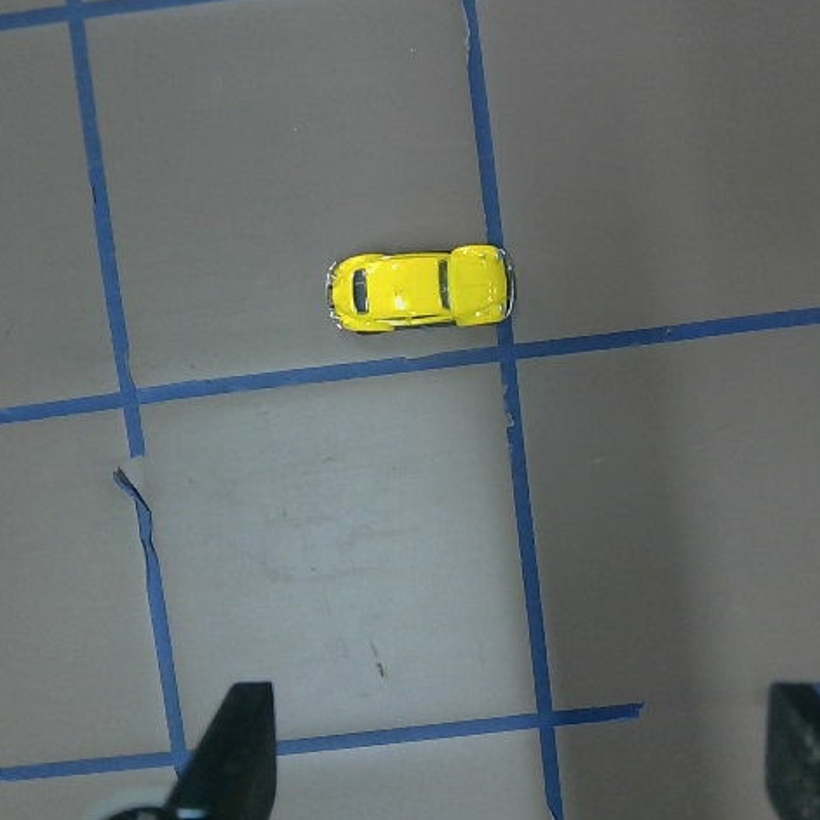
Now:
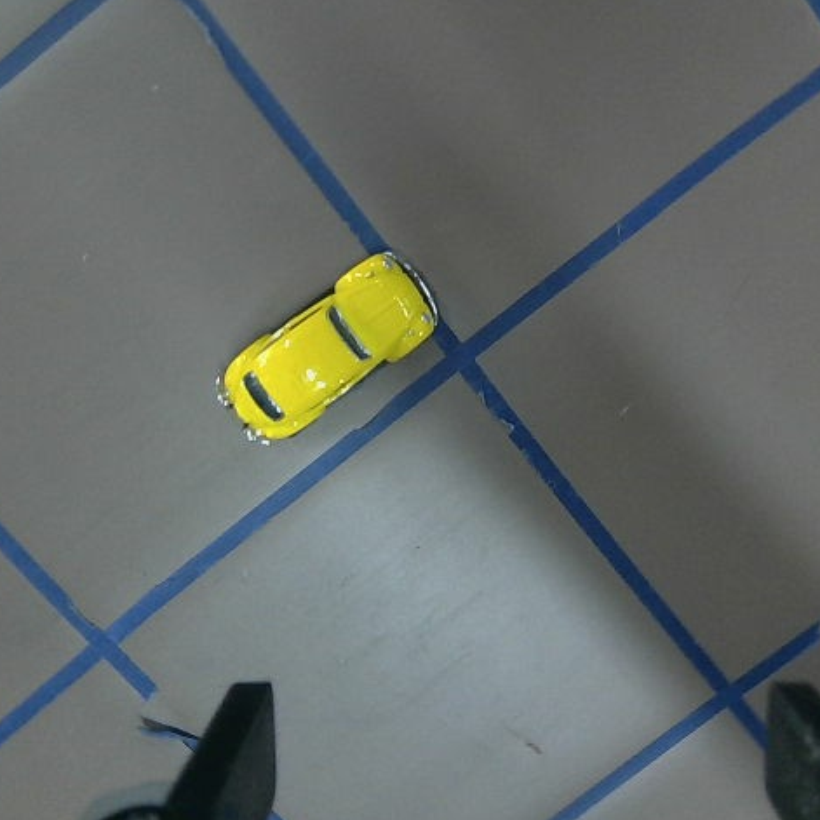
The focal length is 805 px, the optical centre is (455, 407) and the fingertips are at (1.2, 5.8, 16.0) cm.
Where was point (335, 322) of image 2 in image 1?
[440, 271]
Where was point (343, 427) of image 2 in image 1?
[397, 351]
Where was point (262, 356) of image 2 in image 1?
[375, 264]
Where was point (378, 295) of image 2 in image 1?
[479, 272]
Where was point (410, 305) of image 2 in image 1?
[495, 293]
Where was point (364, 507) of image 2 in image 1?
[374, 416]
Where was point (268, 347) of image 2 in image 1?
[382, 261]
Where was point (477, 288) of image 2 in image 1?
[548, 311]
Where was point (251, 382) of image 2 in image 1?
[359, 276]
